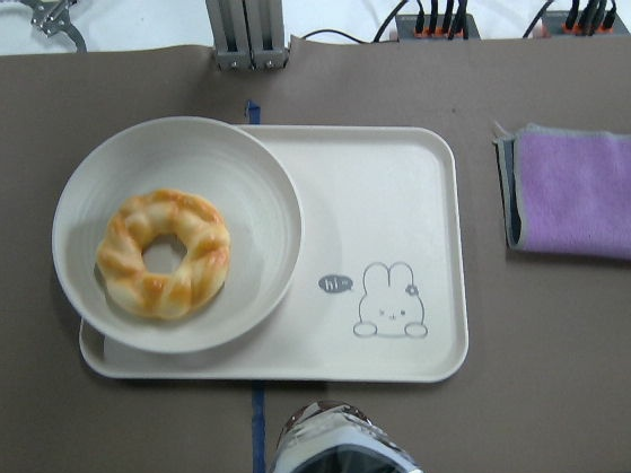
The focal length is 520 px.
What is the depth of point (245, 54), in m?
0.48
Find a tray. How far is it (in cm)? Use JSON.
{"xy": [371, 311], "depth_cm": 43.0}
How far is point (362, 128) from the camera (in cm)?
47.0
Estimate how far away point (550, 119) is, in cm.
48.6
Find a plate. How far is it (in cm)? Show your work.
Pixel: (204, 157)
Endpoints: (52, 235), (301, 235)
Size in pixels = 301 - 52 = 249 px
Real size ≈ 19.8 cm
Depth = focal length × real size / size in pixels = 520 × 19.8 / 249 = 41.3 cm
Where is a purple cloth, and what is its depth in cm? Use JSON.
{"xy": [585, 192], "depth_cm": 44.8}
